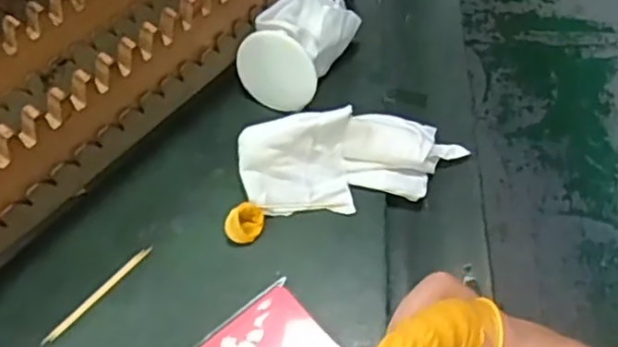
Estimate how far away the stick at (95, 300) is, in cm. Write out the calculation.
Endpoints: (42, 345), (151, 245)
Physical size ≈ 7.5 cm
Apparent size = √((151 - 42)² + (345 - 245)²) = 148 px
Focal length ≈ 640 px
Depth = focal length · physical size / apparent size = 640 · 7.5 / 148 = 32.4 cm
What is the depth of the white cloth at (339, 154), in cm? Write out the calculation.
Endpoints: (241, 182), (469, 151)
Physical size ≈ 13.2 cm
Apparent size = √((469 - 241)² + (182 - 151)²) = 230 px
Depth = focal length · physical size / apparent size = 640 · 13.2 / 230 = 36.7 cm
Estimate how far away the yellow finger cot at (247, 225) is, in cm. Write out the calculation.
Endpoints: (244, 201), (244, 244)
Physical size ≈ 2.3 cm
Apparent size = 244 - 201 = 43 px
Depth = focal length · physical size / apparent size = 640 · 2.3 / 43 = 34.2 cm
